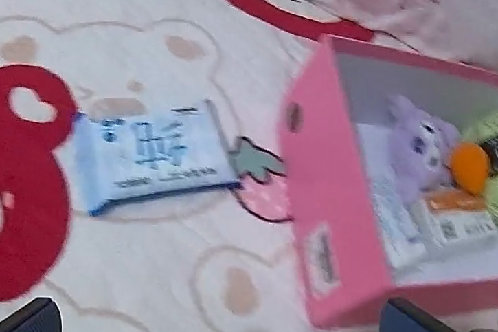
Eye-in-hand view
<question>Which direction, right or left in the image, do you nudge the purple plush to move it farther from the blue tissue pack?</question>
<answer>right</answer>
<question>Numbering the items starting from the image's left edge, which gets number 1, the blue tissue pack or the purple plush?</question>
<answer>the blue tissue pack</answer>
